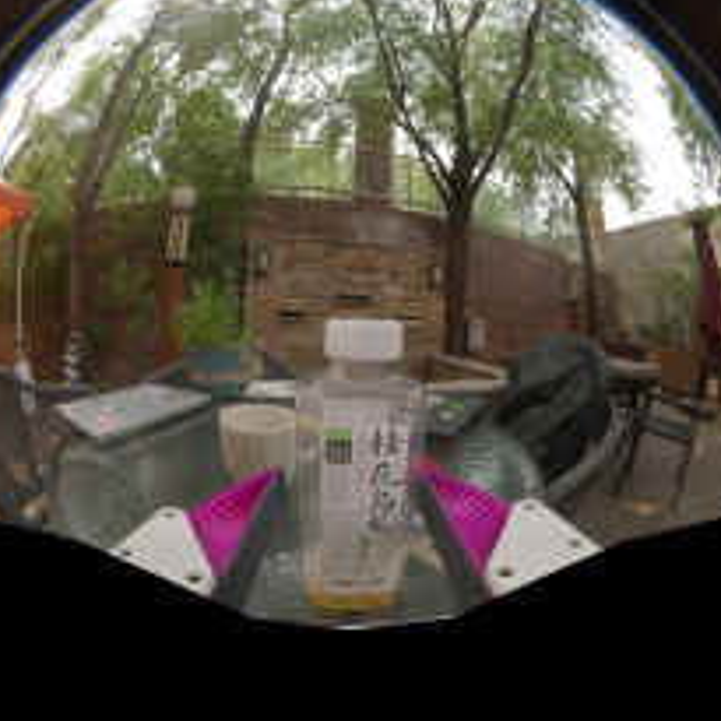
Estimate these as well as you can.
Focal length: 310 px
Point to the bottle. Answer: (360, 469)
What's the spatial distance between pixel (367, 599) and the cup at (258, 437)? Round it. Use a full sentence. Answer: The actual distance between pixel (367, 599) and the cup at (258, 437) is close to 0.2 meters.
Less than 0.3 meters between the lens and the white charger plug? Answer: I don't see the white charger plug anywhere in the frame.
